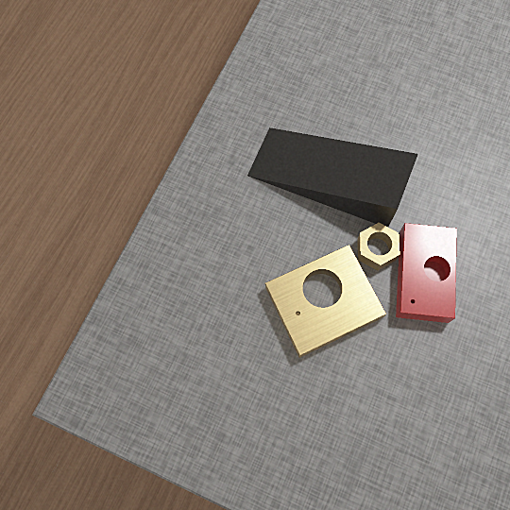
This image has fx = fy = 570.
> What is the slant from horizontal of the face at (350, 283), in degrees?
0
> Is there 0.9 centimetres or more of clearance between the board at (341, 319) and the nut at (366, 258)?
no
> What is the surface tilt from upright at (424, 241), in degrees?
90
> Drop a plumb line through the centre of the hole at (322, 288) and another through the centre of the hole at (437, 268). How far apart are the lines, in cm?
11.2
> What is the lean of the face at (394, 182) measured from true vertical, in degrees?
71
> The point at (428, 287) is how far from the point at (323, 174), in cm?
15.3
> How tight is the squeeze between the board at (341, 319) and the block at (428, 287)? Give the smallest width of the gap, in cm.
1.2
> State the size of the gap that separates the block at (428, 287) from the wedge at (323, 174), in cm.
1.3
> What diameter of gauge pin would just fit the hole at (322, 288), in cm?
3.9
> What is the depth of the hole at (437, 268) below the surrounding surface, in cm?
1.9
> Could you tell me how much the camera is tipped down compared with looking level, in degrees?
72
